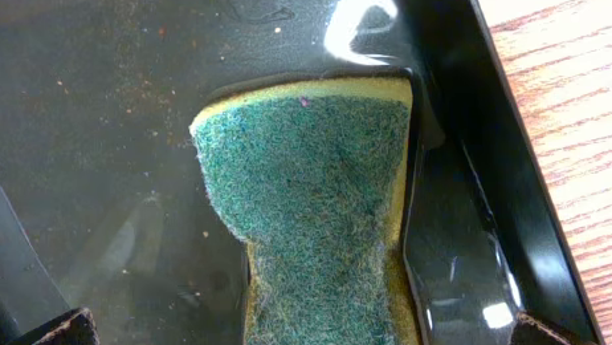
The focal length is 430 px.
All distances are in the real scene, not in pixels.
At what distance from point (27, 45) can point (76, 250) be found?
6.8 centimetres

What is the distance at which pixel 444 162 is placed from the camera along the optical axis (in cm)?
12.2

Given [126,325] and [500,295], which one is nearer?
[500,295]

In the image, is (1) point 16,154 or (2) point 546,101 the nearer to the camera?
(2) point 546,101

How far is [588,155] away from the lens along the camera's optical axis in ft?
0.391

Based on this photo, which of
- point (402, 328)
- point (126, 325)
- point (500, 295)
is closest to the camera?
point (402, 328)

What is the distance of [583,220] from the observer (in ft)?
0.404

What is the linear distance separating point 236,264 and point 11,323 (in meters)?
0.090

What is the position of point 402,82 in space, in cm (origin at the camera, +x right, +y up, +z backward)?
(2.6, 2.4, -11.7)

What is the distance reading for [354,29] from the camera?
0.388 ft

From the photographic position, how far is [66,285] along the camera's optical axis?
148 mm

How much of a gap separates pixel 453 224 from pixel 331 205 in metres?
0.045

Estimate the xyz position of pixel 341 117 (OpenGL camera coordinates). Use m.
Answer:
(0.008, 0.013, -0.101)

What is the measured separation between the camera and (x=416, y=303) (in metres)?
0.132

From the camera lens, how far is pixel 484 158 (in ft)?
0.371

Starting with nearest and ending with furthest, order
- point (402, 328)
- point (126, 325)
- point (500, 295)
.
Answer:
point (402, 328), point (500, 295), point (126, 325)

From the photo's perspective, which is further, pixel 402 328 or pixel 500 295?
pixel 500 295

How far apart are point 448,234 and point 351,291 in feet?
0.129

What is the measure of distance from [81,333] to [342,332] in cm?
5.9

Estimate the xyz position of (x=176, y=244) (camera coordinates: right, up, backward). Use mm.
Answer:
(-42, -23, -139)

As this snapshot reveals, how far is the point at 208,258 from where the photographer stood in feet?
0.454

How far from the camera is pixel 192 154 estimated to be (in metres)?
0.132
